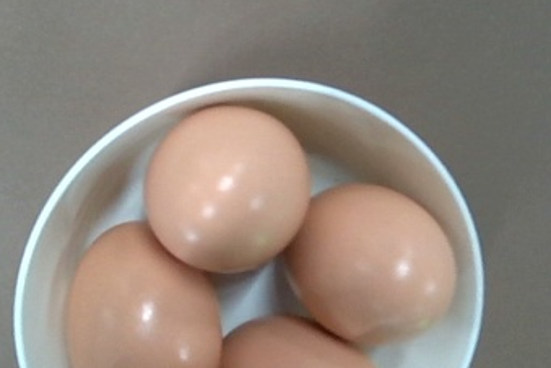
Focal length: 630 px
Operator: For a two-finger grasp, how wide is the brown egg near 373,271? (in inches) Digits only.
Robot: 1.7
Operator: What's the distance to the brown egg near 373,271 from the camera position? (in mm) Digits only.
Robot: 156
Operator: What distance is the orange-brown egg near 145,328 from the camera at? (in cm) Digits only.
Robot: 15.9
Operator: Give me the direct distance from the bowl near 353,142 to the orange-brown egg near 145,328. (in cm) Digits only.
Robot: 7.3
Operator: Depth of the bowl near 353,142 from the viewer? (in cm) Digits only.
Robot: 17.1
